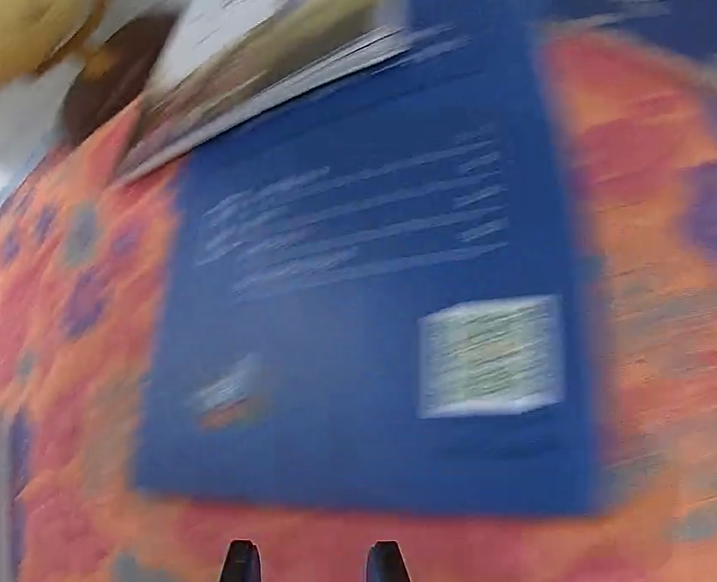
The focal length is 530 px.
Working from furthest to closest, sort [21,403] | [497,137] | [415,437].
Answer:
[21,403], [497,137], [415,437]

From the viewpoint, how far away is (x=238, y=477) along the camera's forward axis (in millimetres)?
167

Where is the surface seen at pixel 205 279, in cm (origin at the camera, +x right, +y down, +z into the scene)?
(-6.2, -0.6, 20.9)

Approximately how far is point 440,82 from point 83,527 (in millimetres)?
240

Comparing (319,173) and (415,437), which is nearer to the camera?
(415,437)

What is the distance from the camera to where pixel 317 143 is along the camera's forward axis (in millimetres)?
208

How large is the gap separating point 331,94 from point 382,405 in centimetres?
13.5

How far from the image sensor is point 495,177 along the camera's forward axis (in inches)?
6.55

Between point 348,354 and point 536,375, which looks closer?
point 536,375

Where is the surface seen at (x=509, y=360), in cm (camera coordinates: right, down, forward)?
(4.2, 1.8, 14.2)

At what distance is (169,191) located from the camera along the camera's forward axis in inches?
9.70

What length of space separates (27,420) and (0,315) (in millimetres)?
104

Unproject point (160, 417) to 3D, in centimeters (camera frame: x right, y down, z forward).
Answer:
(-7.8, 4.8, 19.4)

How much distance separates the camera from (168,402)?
0.195m

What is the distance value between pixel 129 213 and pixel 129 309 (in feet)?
0.198

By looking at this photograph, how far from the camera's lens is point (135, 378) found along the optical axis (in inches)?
8.27

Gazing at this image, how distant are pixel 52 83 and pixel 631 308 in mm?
543

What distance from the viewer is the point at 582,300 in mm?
139

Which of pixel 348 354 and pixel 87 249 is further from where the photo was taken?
pixel 87 249

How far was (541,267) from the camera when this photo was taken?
14.8cm

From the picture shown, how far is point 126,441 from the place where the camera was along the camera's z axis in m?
0.199

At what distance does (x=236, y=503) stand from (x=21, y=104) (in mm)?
513

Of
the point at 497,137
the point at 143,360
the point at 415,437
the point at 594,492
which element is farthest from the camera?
the point at 143,360
